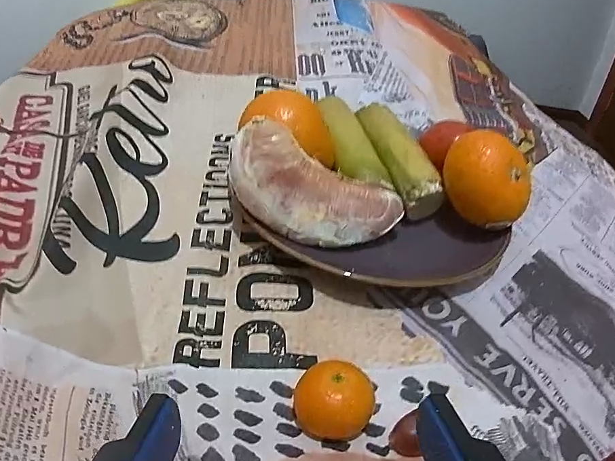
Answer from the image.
- true distance the loose orange seen at <334, 401> to the dark plate seen at <407, 261>: 109 millimetres
- the loose orange seen at <334, 401> est. width: 34 millimetres
- viewer distance to the loose orange seen at <334, 401>: 159 millimetres
